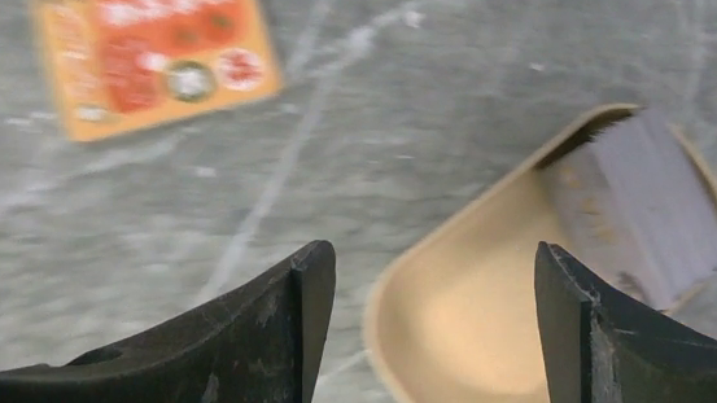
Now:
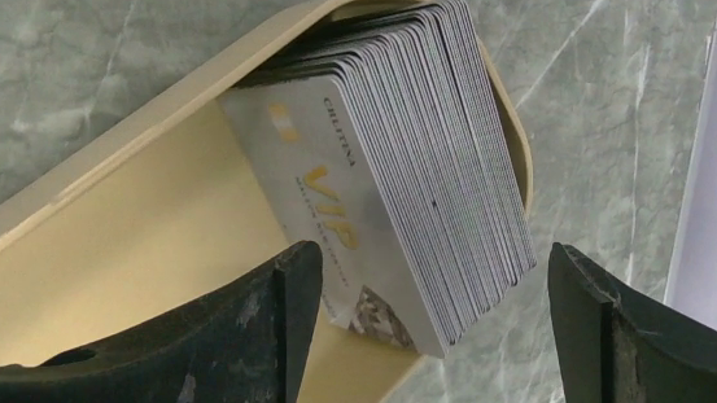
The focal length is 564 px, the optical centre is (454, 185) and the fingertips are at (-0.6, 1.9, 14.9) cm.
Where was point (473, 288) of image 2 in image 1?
[687, 264]
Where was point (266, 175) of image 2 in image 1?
[560, 215]
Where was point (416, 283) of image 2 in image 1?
[647, 254]
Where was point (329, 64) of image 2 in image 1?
[585, 140]
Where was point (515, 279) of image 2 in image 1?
out of view
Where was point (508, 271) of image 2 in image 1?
[711, 257]
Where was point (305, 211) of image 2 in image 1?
[582, 228]
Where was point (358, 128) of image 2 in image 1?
[604, 167]
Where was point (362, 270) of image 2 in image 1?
[618, 257]
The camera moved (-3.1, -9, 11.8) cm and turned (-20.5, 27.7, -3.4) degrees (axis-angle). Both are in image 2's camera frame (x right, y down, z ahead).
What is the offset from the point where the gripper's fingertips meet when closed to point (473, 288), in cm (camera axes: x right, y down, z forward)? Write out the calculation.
Match in image 1: (687, 264)
Lens distortion: small
Without the rotation = (687, 264) rotated by (20.5, -27.7, 3.4) degrees = (402, 62)
Disparity in y = 62 - 288 = -226 px
Pixels from centre = 62 - 185 = -123 px
Depth = (focal length * move down - pixels from centre * move ahead) / disparity = (564 * (-9) - (-123) * 11.8) / (-226) = (-5076 - (-1451.4)) / (-226) = -3624.6 / (-226) = 16.0 cm
Right of the camera = (x - centre x) * depth / focal length = (473 - 454) * 16.0 / 564 = 0.5 cm
Down from the camera = (y - centre y) * depth / focal length = (288 - 185) * 16.0 / 564 = 2.9 cm
Offset = (right, down, depth) - fingertips = (0.5, 2.9, 16.0) - (-0.6, 1.9, 14.9) = (1.1, 1.0, 1.1) cm
Between the fingers? maybe
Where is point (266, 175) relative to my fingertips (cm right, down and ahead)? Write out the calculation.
Match in image 1: (560, 215)
Lens distortion: small
Without the rotation = (560, 215) rotated by (20.5, -27.7, 3.4) degrees = (281, -1)
Disparity in y = -1 - 175 = -176 px
Pixels from centre = -1 - 185 = -186 px
Depth = (focal length * move down - pixels from centre * move ahead) / disparity = (564 * (-9) - (-186) * 11.8) / (-176) = (-5076 - (-2194.8)) / (-176) = -2881.2 / (-176) = 16.4 cm
Right of the camera = (x - centre x) * depth / focal length = (266 - 454) * 16.4 / 564 = -5.5 cm
Down from the camera = (y - centre y) * depth / focal length = (175 - 185) * 16.4 / 564 = -0.3 cm
Offset = (right, down, depth) - fingertips = (-5.5, -0.3, 16.4) - (-0.6, 1.9, 14.9) = (-4.9, -2.2, 1.5) cm
Between the fingers? no
